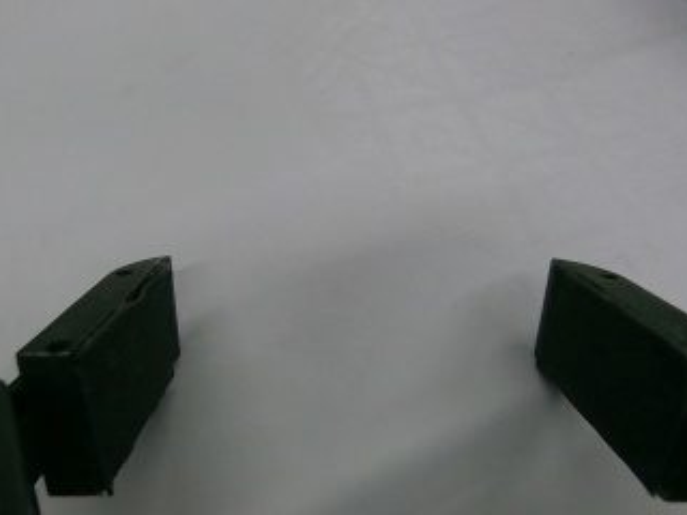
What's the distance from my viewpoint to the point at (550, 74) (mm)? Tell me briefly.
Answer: The distance between the lens and the point at (550, 74) is 160 millimeters.
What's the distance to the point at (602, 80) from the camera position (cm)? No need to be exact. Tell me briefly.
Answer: The point at (602, 80) is at a depth of 16 centimeters.
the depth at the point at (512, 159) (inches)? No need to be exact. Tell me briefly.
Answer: From where the picture was taken, the point at (512, 159) is about 6 inches away.
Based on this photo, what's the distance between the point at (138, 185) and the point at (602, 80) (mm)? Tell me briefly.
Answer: Taking depth into account, the point at (138, 185) and the point at (602, 80) are 152 millimeters apart.
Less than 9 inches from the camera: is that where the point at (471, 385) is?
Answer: yes
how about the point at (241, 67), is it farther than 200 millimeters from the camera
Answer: no
